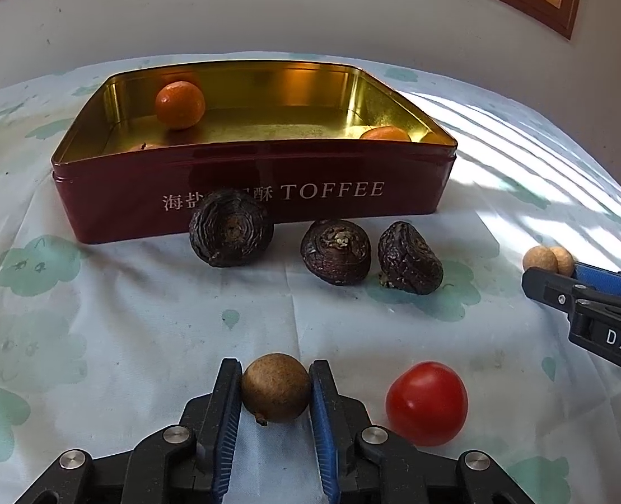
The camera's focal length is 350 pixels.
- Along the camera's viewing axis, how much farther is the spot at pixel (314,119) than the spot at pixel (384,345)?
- About 0.160 m.
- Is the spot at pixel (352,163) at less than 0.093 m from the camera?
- No.
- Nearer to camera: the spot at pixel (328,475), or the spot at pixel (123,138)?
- The spot at pixel (328,475).
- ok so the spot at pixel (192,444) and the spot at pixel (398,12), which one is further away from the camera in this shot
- The spot at pixel (398,12).
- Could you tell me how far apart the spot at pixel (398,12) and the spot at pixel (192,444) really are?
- About 0.760 m.
